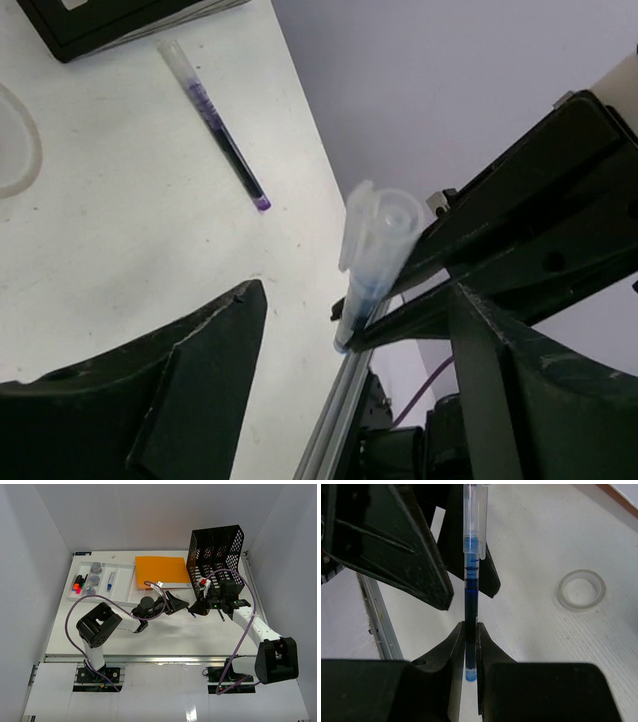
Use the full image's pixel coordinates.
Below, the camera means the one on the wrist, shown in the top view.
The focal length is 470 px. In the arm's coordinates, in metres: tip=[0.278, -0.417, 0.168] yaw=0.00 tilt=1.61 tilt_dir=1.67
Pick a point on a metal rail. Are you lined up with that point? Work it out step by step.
Metal rail: at (316, 461)
Where the gripper would land, going straight down: (27, 373)
Offset right in the image ≈ 0.245 m
Offset up in the image ≈ 0.048 m (as if seen from straight overhead; perspective puts the point's pixel below the landing spot)
Image right, in the arm's axes = (cos(yaw), sin(yaw)) = (cos(0.00), sin(0.00)) = (1.000, 0.000)
Image up, in the arm's axes = (-sin(yaw), cos(yaw)) = (0.000, 1.000)
Move = offset right · image right + offset up · image up = 0.245 · (1.000, 0.000) + 0.048 · (0.000, 1.000) = (0.245, 0.048) m
Goal = tip + move = (0.278, -0.417) + (0.245, 0.048) = (0.523, -0.369) m
Distance to move = √(0.245² + 0.048²) = 0.250 m
Lined up (within 0.02 m)? 0.250 ≥ 0.02, so no
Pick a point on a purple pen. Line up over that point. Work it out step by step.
Purple pen: at (220, 128)
Where the gripper would land, going straight down: (27, 373)
Offset right in the image ≈ 0.023 m
Offset up in the image ≈ 0.210 m
Image right, in the arm's axes = (cos(yaw), sin(yaw)) = (cos(0.00), sin(0.00)) = (1.000, 0.000)
Image up, in the arm's axes = (-sin(yaw), cos(yaw)) = (0.000, 1.000)
Move = offset right · image right + offset up · image up = 0.023 · (1.000, 0.000) + 0.210 · (0.000, 1.000) = (0.023, 0.210) m
Goal = tip + move = (0.278, -0.417) + (0.023, 0.210) = (0.301, -0.207) m
Distance to move = √(0.023² + 0.210²) = 0.211 m
Lined up before moving (within 0.02 m)? 0.211 ≥ 0.02, so no
